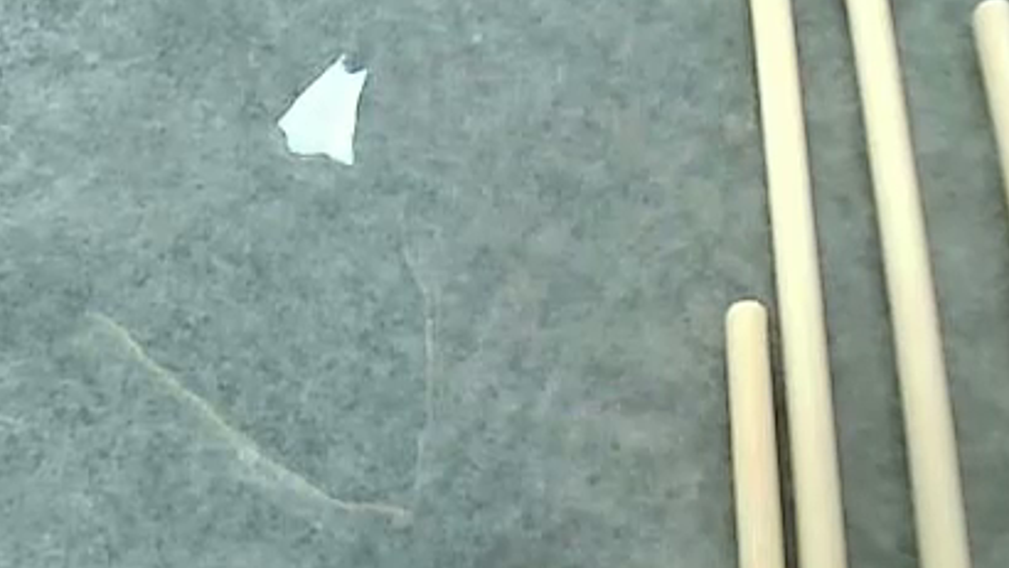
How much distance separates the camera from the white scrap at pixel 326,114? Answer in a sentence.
The scene depth at the white scrap at pixel 326,114 is 0.178 meters.
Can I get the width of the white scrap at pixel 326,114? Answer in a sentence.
A gripper closing on the white scrap at pixel 326,114 needs an opening of about 0.011 meters.
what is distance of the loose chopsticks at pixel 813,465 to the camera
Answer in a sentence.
In this image, the depth of the loose chopsticks at pixel 813,465 is roughly 0.155 meters.
